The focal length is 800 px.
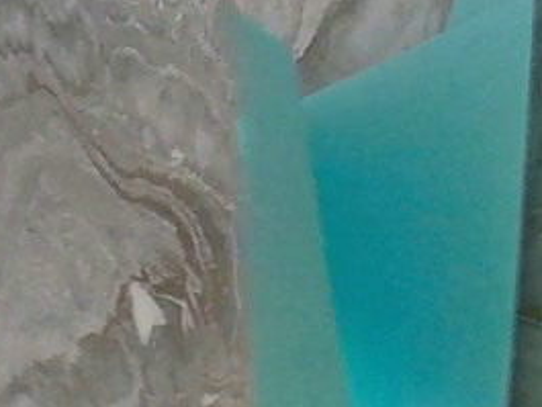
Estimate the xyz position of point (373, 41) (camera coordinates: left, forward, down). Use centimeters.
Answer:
(-1.7, 13.4, -2.6)

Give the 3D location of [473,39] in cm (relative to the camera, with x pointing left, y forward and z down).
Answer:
(-2.9, 11.4, -2.3)

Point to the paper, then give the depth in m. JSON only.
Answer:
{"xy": [387, 334], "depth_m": 0.130}

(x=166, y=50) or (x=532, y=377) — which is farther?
(x=166, y=50)

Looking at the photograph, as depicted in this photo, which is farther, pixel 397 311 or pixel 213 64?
pixel 213 64

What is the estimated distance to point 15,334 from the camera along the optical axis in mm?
363

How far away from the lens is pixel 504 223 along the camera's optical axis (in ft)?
0.369

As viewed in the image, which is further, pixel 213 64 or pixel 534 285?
pixel 213 64

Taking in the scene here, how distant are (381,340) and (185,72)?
87 millimetres

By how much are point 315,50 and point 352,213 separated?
0.108 ft

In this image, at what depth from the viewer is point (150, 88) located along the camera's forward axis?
0.205 m

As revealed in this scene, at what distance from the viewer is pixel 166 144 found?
0.666 ft

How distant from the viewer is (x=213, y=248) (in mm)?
193

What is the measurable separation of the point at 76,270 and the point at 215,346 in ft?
0.304

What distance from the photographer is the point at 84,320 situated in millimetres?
280

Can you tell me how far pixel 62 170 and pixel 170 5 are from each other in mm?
99

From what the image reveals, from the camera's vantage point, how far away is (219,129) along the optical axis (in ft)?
0.590

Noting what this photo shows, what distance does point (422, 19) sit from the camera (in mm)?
124
